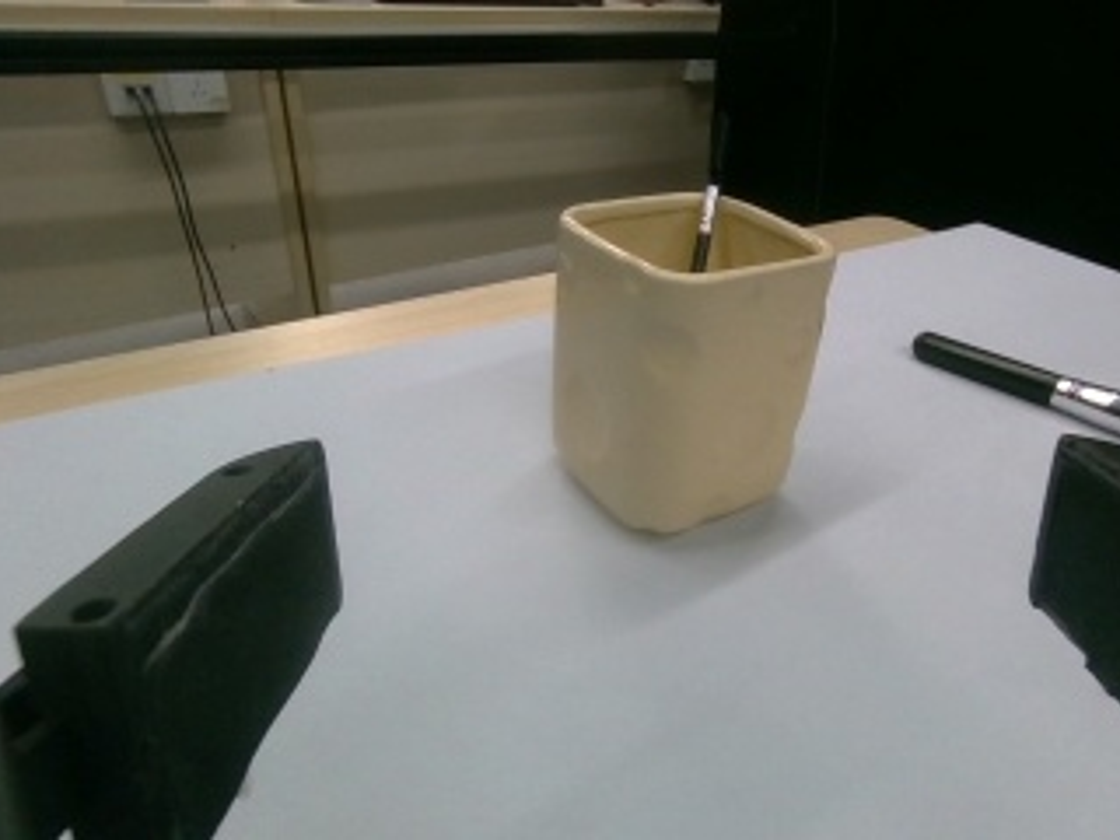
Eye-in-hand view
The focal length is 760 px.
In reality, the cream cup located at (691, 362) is 9.6 cm wide.
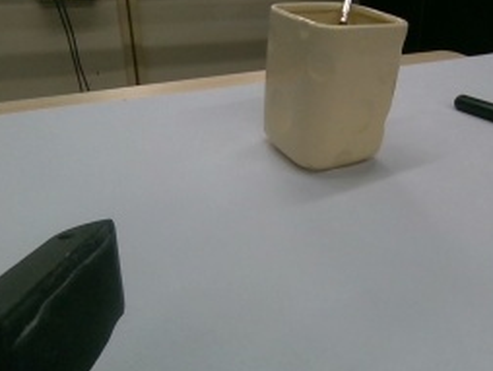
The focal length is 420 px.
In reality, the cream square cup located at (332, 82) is 9.6 cm wide.
